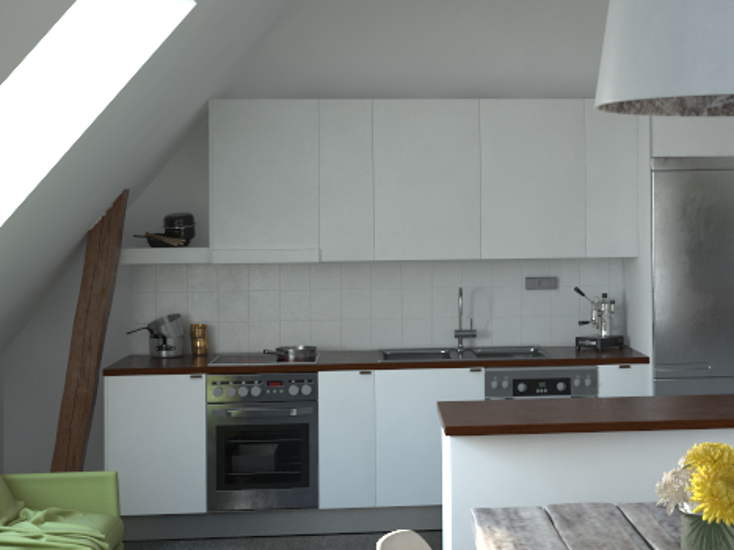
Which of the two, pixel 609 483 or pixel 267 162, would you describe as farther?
pixel 267 162

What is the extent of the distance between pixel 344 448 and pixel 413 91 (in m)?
2.16

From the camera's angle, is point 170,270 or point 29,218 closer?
point 29,218

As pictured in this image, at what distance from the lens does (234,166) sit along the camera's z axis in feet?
25.6

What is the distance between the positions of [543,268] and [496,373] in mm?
988

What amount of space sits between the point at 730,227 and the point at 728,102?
4118mm

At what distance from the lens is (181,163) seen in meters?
8.27

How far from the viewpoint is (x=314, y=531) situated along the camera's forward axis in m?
7.65

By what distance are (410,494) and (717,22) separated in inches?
198

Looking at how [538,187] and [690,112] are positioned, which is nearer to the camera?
[690,112]

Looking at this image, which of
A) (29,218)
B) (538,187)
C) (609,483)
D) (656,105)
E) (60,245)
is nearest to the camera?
(656,105)

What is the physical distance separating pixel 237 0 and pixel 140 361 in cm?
239

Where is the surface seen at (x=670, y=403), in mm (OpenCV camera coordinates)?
(1249, 533, 5684)

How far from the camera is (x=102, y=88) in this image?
5791 millimetres

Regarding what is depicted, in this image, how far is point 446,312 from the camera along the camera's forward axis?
8.29 metres

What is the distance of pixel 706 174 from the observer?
24.5 feet

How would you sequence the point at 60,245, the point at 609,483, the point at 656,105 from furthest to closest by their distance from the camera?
the point at 60,245
the point at 609,483
the point at 656,105

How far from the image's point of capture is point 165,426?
7.58 metres

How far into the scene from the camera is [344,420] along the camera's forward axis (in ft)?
24.8

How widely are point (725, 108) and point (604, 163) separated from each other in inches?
169

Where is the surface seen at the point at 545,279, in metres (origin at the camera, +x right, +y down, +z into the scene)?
(1.06, 0.03, 8.26)

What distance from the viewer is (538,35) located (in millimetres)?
8227

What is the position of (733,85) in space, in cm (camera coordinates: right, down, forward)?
(77, -40, 286)
